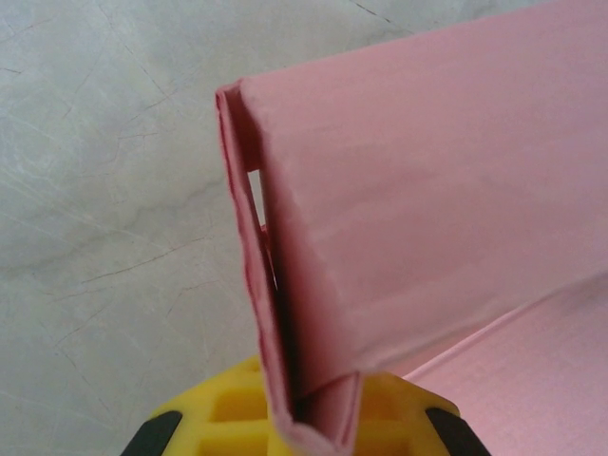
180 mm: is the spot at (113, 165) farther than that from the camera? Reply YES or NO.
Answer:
NO
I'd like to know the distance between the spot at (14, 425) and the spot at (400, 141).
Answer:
158 mm
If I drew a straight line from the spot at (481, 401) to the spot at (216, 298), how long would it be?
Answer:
106 mm
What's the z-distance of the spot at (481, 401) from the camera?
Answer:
139 mm
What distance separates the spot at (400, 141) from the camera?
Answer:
141 mm
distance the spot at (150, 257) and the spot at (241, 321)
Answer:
39 mm
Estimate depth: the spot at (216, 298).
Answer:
131 mm
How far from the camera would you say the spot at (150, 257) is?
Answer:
130 mm
